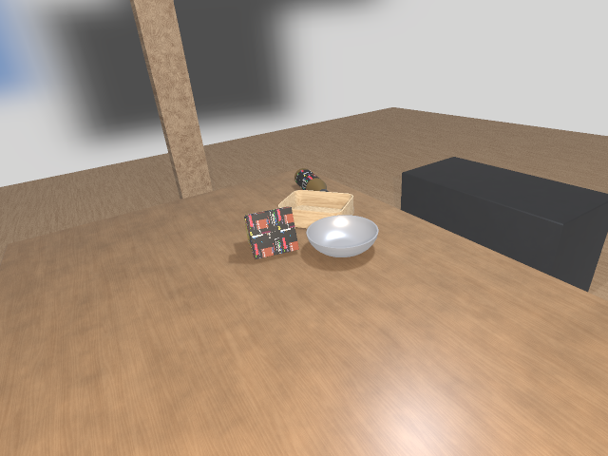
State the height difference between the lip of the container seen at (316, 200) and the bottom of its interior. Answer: 4.3 centimetres
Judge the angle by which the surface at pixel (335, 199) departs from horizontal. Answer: 90°
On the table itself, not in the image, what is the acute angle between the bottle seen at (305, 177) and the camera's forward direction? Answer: 17°
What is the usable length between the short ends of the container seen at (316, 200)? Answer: 15.6 centimetres
